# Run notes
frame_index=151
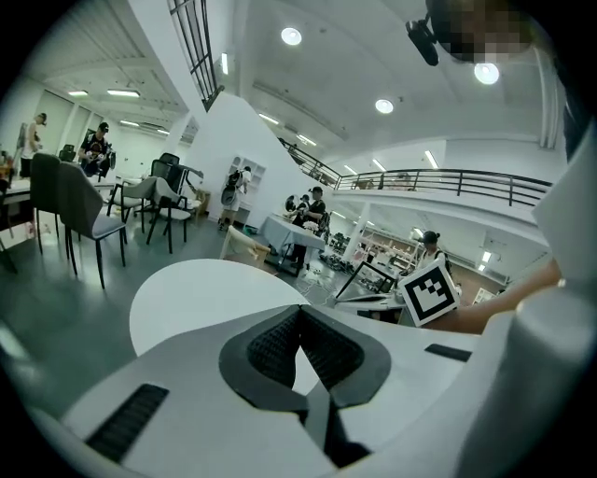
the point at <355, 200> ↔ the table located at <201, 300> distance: 617 centimeters.
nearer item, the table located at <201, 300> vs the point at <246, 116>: The table located at <201, 300>.
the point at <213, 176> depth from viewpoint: 353 centimeters.
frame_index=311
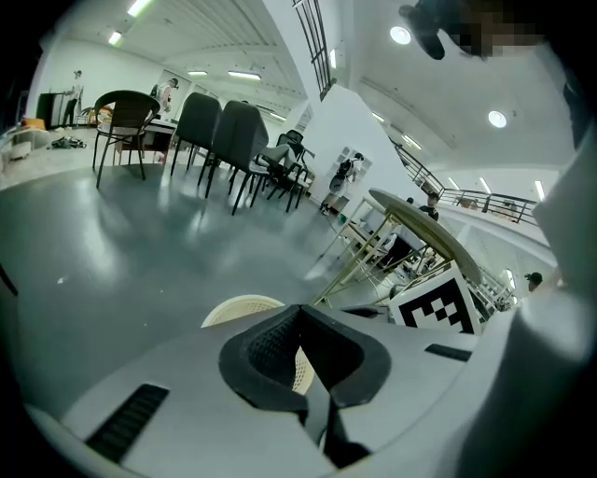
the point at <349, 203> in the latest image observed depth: 432 centimeters.
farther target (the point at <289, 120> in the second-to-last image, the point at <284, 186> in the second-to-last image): The point at <289, 120> in the second-to-last image.
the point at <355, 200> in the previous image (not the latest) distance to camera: 561 centimeters.
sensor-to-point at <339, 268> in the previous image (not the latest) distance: 415 centimeters.
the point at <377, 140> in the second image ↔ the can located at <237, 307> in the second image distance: 514 centimeters.
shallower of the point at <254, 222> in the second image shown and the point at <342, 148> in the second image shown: The point at <254, 222> in the second image shown.
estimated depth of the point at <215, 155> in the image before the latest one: 340 centimeters.
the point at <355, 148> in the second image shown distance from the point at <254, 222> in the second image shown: 412 centimeters.
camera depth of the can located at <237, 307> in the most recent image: 34 centimeters.
